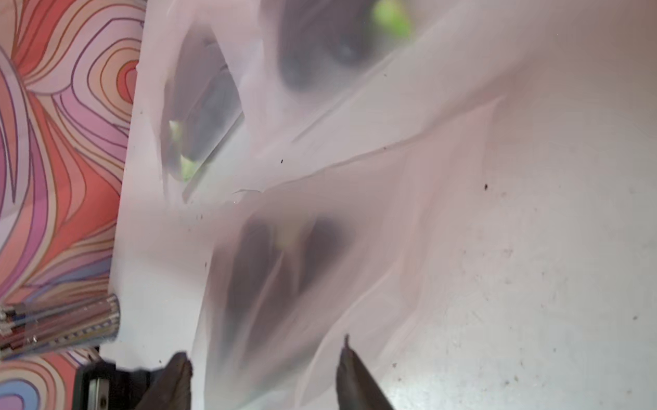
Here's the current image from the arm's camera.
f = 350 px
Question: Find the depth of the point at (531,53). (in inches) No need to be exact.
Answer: 10 inches.

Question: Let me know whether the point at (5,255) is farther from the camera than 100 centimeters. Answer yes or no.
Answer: No.

